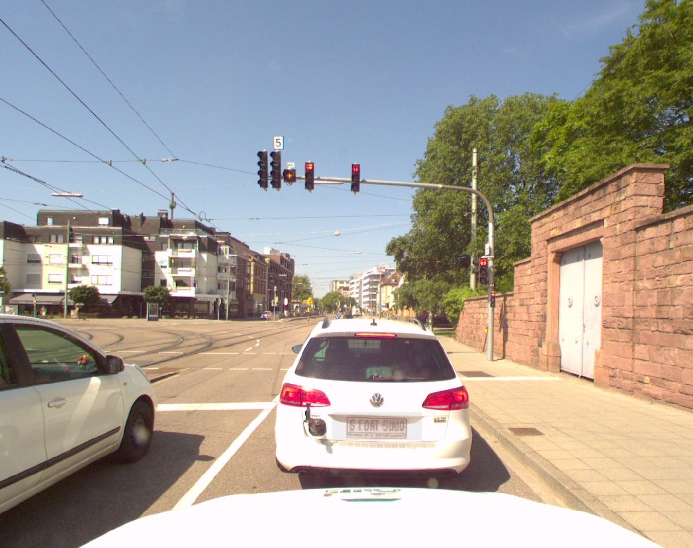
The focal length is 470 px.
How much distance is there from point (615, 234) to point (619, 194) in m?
0.69

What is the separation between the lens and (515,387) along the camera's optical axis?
8.70 m

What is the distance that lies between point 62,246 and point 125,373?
71.5m

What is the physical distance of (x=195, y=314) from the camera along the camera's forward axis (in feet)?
235

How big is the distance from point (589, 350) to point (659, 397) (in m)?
2.85

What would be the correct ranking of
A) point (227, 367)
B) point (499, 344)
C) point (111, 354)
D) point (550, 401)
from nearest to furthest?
point (111, 354)
point (550, 401)
point (227, 367)
point (499, 344)

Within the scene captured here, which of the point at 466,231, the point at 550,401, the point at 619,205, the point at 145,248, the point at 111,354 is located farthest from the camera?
the point at 145,248

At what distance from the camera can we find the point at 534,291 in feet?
40.4

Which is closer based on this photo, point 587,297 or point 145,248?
point 587,297

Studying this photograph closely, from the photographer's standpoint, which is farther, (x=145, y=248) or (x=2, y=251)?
(x=145, y=248)

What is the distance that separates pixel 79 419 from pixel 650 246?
317 inches

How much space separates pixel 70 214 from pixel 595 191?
75.6 m

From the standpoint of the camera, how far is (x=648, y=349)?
24.1 feet

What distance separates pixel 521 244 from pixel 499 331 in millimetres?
6270

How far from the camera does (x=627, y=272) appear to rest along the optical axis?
315 inches

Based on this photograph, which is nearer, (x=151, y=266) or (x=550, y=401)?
(x=550, y=401)

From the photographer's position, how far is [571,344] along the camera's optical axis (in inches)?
419

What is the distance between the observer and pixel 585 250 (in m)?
10.2

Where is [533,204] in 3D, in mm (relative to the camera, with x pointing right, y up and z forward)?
(9092, 3297, 22990)

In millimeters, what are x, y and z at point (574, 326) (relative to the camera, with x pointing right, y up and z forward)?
(5185, -1195, 10529)

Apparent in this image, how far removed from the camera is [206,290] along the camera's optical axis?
235ft

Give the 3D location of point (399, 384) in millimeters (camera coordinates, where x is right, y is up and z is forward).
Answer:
(421, -870, 3669)

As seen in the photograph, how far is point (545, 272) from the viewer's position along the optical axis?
1173 cm
